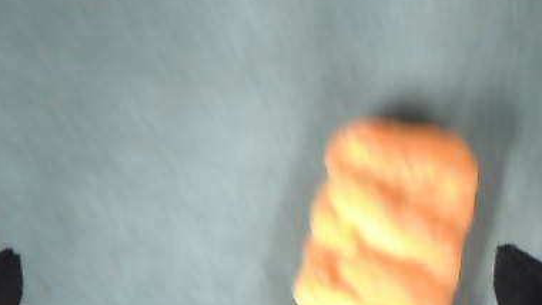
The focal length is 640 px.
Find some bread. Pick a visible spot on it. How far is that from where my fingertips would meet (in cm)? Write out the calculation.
Where the fingertips would meet: at (261, 267), depth ~ 12.3 cm
Bread: at (381, 272), depth ~ 22.7 cm
Ahead = object depth - fingertip depth = 22.7 - 12.3 = 10.4 cm
Right of the fingertips ~ 4.3 cm
Down from the fingertips ~ 2.7 cm
Distance = sqrt(ahead**2 + right**2 + down**2) = sqrt(10.4**2 + 4.3**2 + 2.7**2) = 11.6 cm
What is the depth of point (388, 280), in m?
0.226
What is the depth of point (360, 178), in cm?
23.7
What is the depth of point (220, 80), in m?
0.301
